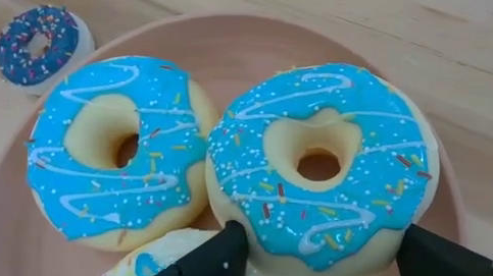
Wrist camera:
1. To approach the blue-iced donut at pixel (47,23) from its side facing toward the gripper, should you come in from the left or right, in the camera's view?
right
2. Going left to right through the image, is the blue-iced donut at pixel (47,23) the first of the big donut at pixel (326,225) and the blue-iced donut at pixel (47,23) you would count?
yes
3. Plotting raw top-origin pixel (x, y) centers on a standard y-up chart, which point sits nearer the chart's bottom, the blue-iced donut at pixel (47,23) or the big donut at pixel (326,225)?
the blue-iced donut
